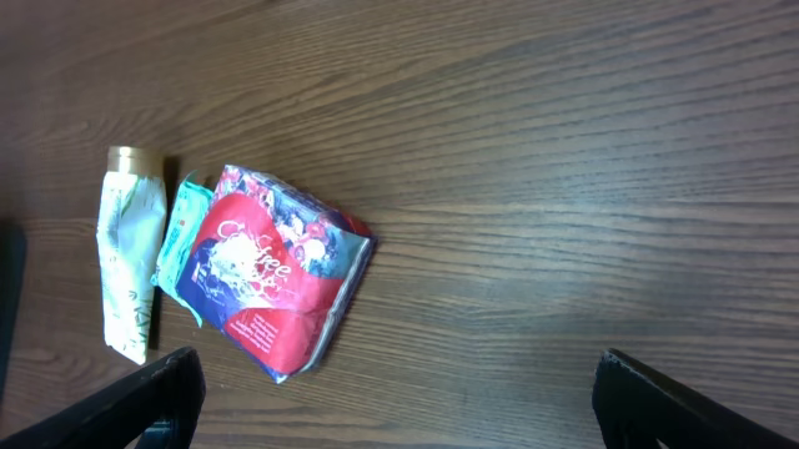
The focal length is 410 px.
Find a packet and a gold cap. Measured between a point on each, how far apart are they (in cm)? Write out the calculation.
Packet: pixel (281, 251), depth ~ 28.5 cm
Gold cap: pixel (137, 161), depth ~ 38.6 cm
Offset in the image plane ~ 18.5 cm
Depth offset = 38.6 - 28.5 = 10.1 cm
Straight-line distance = sqrt(offset in the image plane**2 + depth offset**2) = sqrt(18.5**2 + 10.1**2) = 21.1 cm
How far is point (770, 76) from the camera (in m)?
0.233
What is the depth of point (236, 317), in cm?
29.5
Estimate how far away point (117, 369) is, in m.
0.430
